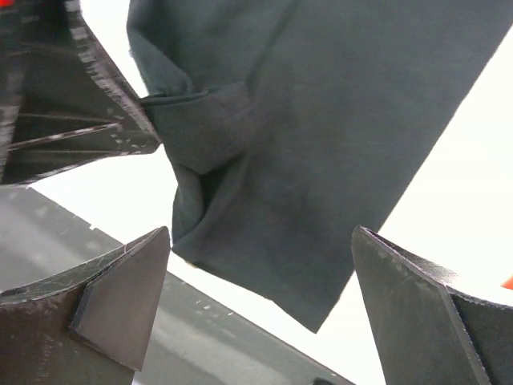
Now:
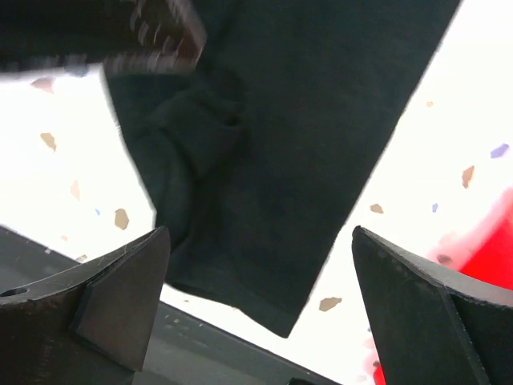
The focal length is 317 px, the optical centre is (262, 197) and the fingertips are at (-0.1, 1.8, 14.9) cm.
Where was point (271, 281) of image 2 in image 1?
[305, 274]
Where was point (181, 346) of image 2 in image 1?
[209, 333]
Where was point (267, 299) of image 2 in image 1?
[299, 292]
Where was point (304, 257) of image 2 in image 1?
[341, 252]
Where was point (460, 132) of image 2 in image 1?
out of view
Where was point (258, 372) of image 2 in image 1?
[283, 368]
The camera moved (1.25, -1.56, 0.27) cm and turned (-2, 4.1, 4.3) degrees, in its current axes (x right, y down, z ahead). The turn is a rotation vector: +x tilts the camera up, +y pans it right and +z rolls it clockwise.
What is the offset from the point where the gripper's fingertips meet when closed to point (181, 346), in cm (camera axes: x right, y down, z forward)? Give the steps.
In image 1: (209, 333)
Lens distortion: small
Corrected for the turn = (209, 333) rotated by (2, -4.1, -4.3) degrees = (196, 326)
Parallax in y = 326 − 346 = -20 px
Pixels from centre = 326 − 197 = 129 px
Depth = (focal length × move down − pixels from centre × move ahead) / parallax = (317 × (-1.56) − 129 × 0.27) / (-20) = (-494.52 − 34.83) / (-20) = -529.35 / (-20) = 26.5 cm
Right of the camera ≈ -6.9 cm
Down from the camera ≈ 12.6 cm
Offset = (right, down, depth) − fingertips = (-6.9, 12.6, 26.5) − (-0.1, 1.8, 14.9) = (-6.8, 10.8, 11.6) cm
Between the fingers? no
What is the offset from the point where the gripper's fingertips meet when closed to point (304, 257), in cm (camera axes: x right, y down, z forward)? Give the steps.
In image 1: (341, 252)
Lens distortion: small
Corrected for the turn = (341, 252) rotated by (2, -4.1, -4.3) degrees = (320, 235)
Parallax in y = 235 − 257 = -22 px
Pixels from centre = 235 − 197 = 38 px
Depth = (focal length × move down − pixels from centre × move ahead) / parallax = (317 × (-1.56) − 38 × 0.27) / (-22) = (-494.52 − 10.26) / (-22) = -504.78 / (-22) = 22.9 cm
Right of the camera = (x − centre x) × depth / focal length = (304 − 262) × 22.9 / 317 = 3.0 cm
Down from the camera = (y − centre y) × depth / focal length = (257 − 197) × 22.9 / 317 = 4.3 cm
Offset = (right, down, depth) − fingertips = (3.0, 4.3, 22.9) − (-0.1, 1.8, 14.9) = (3.1, 2.5, 8.0) cm
Between the fingers? no
